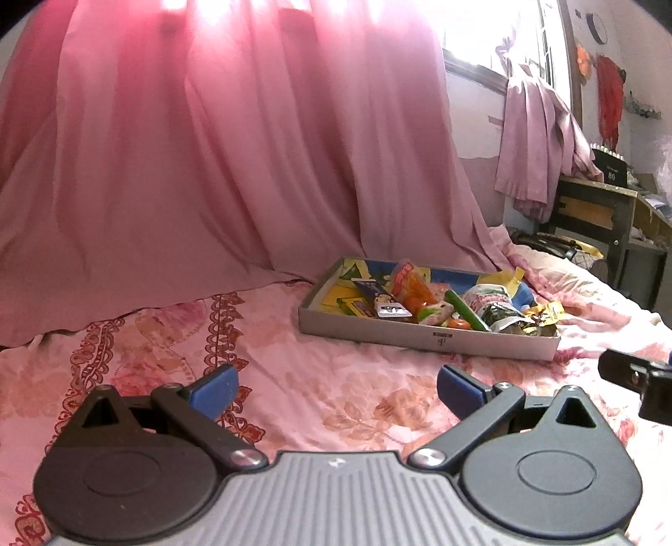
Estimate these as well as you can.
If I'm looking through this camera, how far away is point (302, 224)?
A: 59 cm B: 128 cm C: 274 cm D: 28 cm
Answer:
A
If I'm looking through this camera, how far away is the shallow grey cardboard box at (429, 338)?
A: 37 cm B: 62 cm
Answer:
A
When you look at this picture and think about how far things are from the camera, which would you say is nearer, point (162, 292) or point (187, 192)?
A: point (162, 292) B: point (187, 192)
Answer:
A
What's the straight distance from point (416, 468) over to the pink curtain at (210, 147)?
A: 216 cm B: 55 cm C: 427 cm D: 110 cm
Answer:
B
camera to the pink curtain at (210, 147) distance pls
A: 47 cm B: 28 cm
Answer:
A
